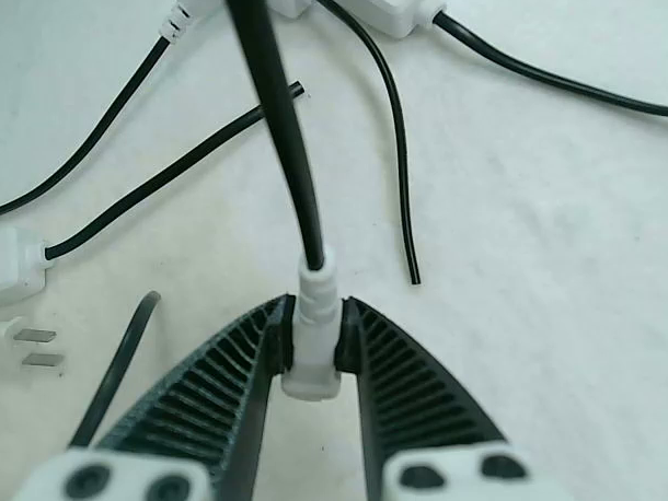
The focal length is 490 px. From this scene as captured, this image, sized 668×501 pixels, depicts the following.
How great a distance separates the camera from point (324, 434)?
0.18 m

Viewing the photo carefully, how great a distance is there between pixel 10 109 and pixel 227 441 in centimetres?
24.7

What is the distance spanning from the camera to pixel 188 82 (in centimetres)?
22.8

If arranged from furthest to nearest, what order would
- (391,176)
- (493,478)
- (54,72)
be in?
(54,72)
(391,176)
(493,478)

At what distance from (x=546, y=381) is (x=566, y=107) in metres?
0.10

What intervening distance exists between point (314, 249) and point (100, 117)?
0.595ft

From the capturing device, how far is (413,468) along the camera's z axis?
0.252 feet

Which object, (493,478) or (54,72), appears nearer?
(493,478)

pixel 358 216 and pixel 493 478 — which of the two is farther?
pixel 358 216

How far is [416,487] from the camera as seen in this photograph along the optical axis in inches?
2.92

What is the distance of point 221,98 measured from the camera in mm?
222

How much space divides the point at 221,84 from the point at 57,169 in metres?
0.09

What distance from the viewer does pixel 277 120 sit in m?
0.08

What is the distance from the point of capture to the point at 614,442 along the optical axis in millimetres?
152

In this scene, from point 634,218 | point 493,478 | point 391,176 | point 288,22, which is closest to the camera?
point 493,478

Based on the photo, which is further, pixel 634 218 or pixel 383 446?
pixel 634 218

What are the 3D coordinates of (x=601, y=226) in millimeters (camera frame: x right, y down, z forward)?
(91, -8, 168)

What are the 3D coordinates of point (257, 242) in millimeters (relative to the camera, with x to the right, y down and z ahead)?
(-31, -3, 200)

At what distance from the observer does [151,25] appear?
24.3 centimetres

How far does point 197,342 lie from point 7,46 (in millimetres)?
203

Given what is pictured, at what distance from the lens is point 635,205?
0.547 ft

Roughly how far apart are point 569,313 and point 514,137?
0.07 m

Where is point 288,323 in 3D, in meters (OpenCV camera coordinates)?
(-0.012, 0.019, 0.127)
